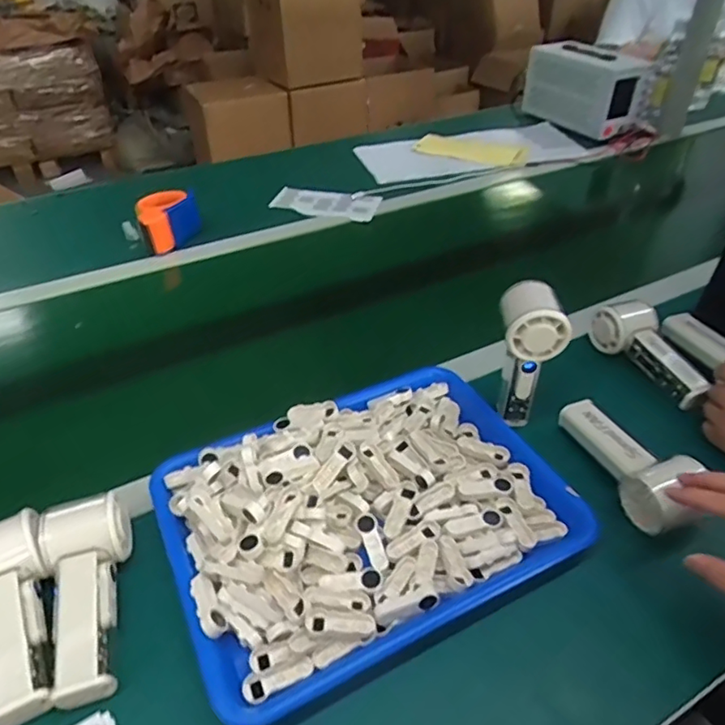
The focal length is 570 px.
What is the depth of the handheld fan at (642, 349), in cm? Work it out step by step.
Opposite edges: (597, 310), (709, 388)
Actual span ≈ 15.9 cm
Span in pixels = √((709 − 597)² + (388 − 310)²) = 136 px
Depth = focal length × actual span ÷ span in pixels = 570 × 15.9 ÷ 136 = 66.6 cm
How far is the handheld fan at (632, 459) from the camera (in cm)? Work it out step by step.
Opposite edges: (561, 410), (700, 517)
Actual span ≈ 16.3 cm
Span in pixels = √((700 − 561)² + (517 − 410)²) = 175 px
Depth = focal length × actual span ÷ span in pixels = 570 × 16.3 ÷ 175 = 53.1 cm
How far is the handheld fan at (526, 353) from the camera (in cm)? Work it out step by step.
Opposite edges: (526, 280), (523, 426)
Actual span ≈ 14.5 cm
Span in pixels = √((526 − 523)² + (426 − 280)²) = 146 px
Depth = focal length × actual span ÷ span in pixels = 570 × 14.5 ÷ 146 = 56.6 cm
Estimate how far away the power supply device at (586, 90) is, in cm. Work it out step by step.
Opposite edges: (526, 67), (638, 102)
Actual span ≈ 28.1 cm
Span in pixels = √((638 − 526)² + (102 − 67)²) = 117 px
Depth = focal length × actual span ÷ span in pixels = 570 × 28.1 ÷ 117 = 136.9 cm
